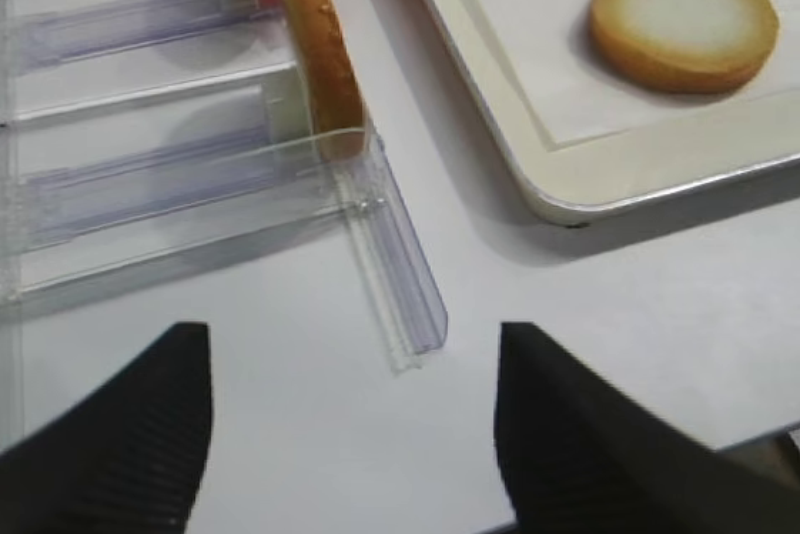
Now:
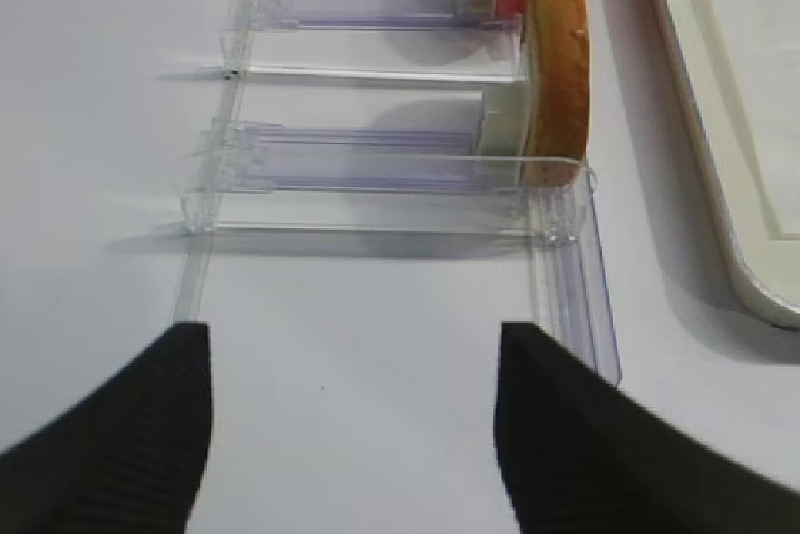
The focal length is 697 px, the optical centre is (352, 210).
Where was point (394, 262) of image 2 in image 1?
[219, 272]
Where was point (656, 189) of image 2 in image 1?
[444, 134]
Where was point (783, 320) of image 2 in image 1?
[573, 220]
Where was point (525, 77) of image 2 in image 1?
[295, 60]
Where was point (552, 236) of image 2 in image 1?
[363, 203]
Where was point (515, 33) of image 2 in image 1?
[284, 19]
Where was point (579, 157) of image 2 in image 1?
[361, 124]
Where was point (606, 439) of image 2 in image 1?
on the gripper
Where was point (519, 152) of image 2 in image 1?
[310, 131]
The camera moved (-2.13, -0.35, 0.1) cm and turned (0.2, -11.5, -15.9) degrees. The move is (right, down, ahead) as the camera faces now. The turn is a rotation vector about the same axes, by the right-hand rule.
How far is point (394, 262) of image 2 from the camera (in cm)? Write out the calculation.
Match in image 1: (219, 272)
Lens distortion: small
With the camera's turn undone = (219, 272) rotated by (-0.2, 11.5, 15.9) degrees = (347, 254)
Shift in x = 347 − 394 = -47 px
Pixels from centre = 347 − 352 = -5 px
Depth = (focal length × move right − pixels from centre × move ahead) ÷ shift = (697 × (-2.13) − (-5) × 0.1) ÷ (-47) = (-1484.61 − (-0.5)) ÷ (-47) = -1484.11 ÷ (-47) = 31.6 cm
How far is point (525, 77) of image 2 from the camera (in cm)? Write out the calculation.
Match in image 1: (295, 60)
Lens distortion: small
With the camera's turn undone = (295, 60) rotated by (-0.2, 11.5, 15.9) degrees = (477, 71)
Shift in x = 477 − 525 = -48 px
Pixels from centre = 477 − 352 = 125 px
Depth = (focal length × move right − pixels from centre × move ahead) ÷ shift = (697 × (-2.13) − 125 × 0.1) ÷ (-48) = (-1484.61 − 12.5) ÷ (-48) = -1497.11 ÷ (-48) = 31.2 cm
